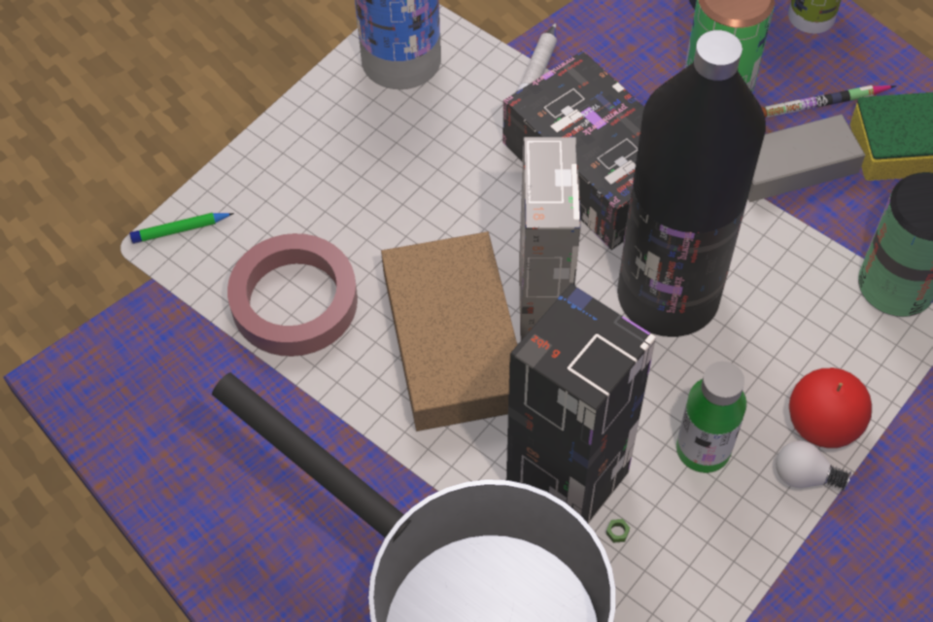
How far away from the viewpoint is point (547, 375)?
0.952 meters

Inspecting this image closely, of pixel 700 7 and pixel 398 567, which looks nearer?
pixel 398 567

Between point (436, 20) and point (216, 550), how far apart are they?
1.683ft

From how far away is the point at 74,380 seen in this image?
3.939ft

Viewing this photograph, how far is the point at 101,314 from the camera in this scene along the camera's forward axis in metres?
1.233

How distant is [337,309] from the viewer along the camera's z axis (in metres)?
1.204

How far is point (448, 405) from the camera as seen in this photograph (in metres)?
1.143

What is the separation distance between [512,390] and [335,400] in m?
0.232

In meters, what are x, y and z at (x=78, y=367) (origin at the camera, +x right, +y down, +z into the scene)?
(-0.323, 0.047, 1.207)

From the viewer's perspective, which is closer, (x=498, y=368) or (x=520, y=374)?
(x=520, y=374)

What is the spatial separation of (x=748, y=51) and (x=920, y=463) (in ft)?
1.254

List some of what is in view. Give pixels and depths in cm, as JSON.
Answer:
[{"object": "marker", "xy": [540, 57], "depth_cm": 135.2}, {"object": "bulb", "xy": [808, 467], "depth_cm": 111.5}]

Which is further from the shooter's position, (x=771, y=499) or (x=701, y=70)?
(x=771, y=499)

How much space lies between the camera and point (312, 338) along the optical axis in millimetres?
1191

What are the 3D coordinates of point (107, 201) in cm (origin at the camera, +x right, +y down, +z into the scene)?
(-54.7, -16.6, 221.1)

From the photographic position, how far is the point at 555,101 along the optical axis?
1.266 metres

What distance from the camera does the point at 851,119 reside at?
1.319m

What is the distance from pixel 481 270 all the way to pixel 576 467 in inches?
9.46
